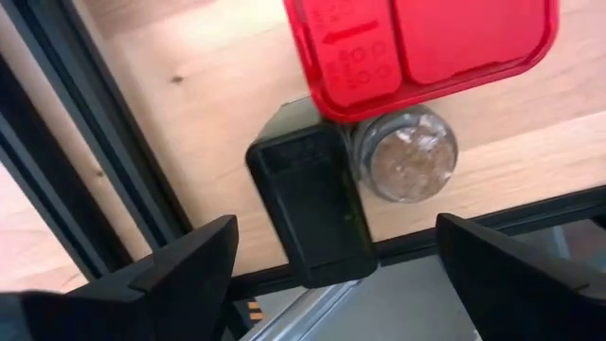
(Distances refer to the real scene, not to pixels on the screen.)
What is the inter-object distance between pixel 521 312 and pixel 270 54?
0.148 metres

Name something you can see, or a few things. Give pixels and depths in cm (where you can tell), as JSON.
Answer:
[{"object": "round clear jar", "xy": [405, 159]}, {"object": "black boxy tin", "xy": [311, 204], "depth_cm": 10.6}, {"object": "red-lidded blocky spice container", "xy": [421, 47], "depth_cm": 8.2}]

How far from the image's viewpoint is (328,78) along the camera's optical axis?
0.087 m

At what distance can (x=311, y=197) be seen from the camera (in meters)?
0.105

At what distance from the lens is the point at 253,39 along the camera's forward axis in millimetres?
159

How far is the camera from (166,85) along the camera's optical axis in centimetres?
17.2

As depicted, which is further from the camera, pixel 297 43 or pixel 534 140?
pixel 534 140

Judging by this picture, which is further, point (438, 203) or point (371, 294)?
point (371, 294)

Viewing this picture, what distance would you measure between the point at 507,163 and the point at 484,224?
40 millimetres

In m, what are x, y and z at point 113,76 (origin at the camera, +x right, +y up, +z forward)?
(-0.109, 0.055, 0.173)

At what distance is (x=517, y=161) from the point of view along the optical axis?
0.560 feet

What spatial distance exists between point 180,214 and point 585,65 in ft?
0.780

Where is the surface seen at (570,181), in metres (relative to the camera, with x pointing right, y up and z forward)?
(0.151, -0.004, 0.172)

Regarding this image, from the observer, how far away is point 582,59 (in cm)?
14.9

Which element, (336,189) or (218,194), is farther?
(218,194)

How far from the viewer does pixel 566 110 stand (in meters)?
0.159

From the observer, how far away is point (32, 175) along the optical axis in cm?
18.0

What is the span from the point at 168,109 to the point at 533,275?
0.181 meters
